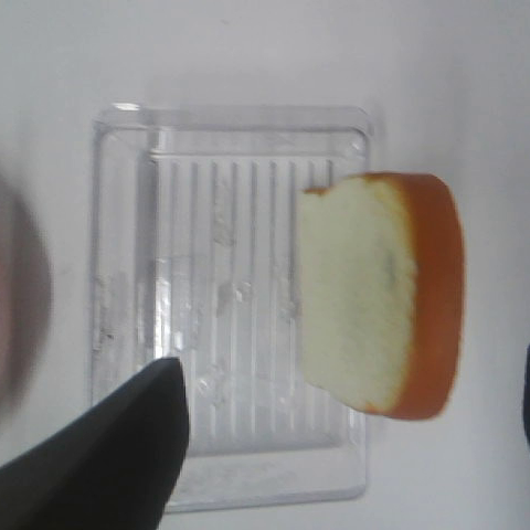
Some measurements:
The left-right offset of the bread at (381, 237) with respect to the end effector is 0.015 metres right.
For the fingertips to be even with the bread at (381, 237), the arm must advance 0.099 metres.
